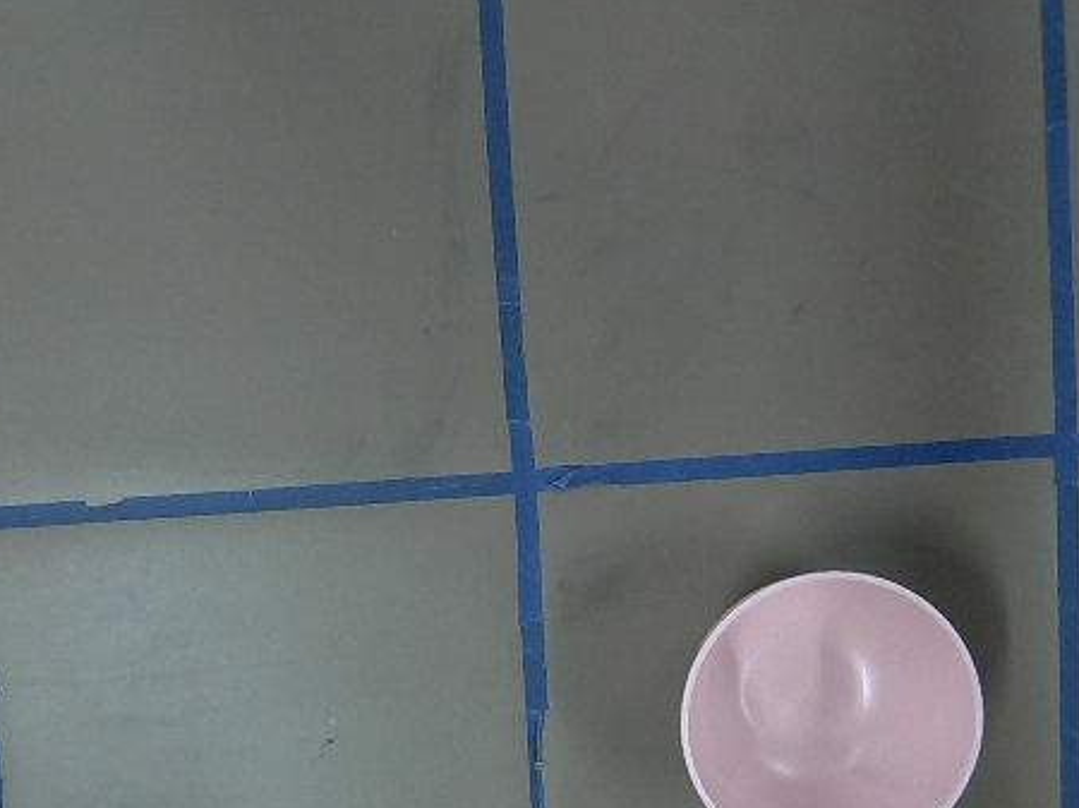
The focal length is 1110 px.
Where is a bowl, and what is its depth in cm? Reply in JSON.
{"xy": [830, 720], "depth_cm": 48.0}
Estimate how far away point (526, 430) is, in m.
0.475
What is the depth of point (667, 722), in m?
0.488
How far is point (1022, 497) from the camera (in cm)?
47.9
